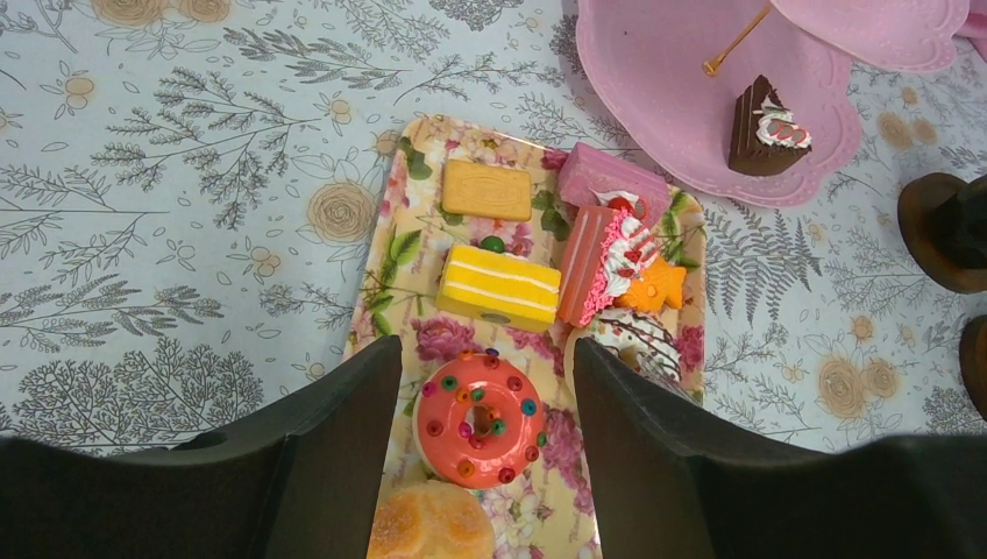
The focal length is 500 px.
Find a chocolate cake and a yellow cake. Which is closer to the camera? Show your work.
Chocolate cake: at (769, 140), depth ≈ 35.5 cm
Yellow cake: at (498, 290), depth ≈ 27.2 cm
Compare the depths: 27.2 < 35.5
Closer: yellow cake
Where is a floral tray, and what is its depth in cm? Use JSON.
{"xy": [539, 509], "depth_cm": 27.3}
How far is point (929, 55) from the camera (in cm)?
29.7
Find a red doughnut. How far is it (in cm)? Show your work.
Position in the image: (481, 433)
Endpoints: (426, 464), (529, 382)
Apparent size = √((529 − 426)² + (464 − 382)²) = 132 px
Actual size ≈ 6.5 cm
Depth = focal length × actual size ÷ apparent size = 500 × 6.5 ÷ 132 = 24.6 cm
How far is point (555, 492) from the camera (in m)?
0.28
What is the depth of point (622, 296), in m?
0.30
